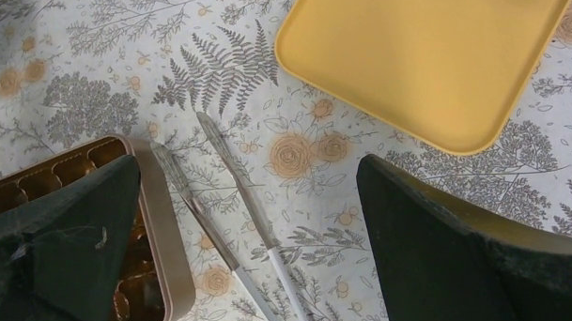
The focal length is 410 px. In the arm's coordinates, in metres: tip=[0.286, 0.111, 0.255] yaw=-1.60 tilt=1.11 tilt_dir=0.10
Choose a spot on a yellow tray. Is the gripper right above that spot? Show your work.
Yellow tray: at (411, 44)
Where the gripper would land: (319, 188)
Offset right in the image ≈ 0.093 m
Offset up in the image ≈ 0.133 m
Image right, in the arm's axes = (cos(yaw), sin(yaw)) = (cos(-1.60), sin(-1.60)) = (-0.029, -1.000)
Image up, in the arm's axes = (-sin(yaw), cos(yaw)) = (1.000, -0.029)
Move = offset right × image right + offset up × image up = 0.093 × (-0.029, -1.000) + 0.133 × (1.000, -0.029) = (0.130, -0.097) m
Target = tip + move = (0.286, 0.111) + (0.130, -0.097) = (0.416, 0.014) m
Length of the move = √(0.130² + (-0.097)²) = 0.162 m
Lined up (within 0.02 m)? 0.162 ≥ 0.02, so no
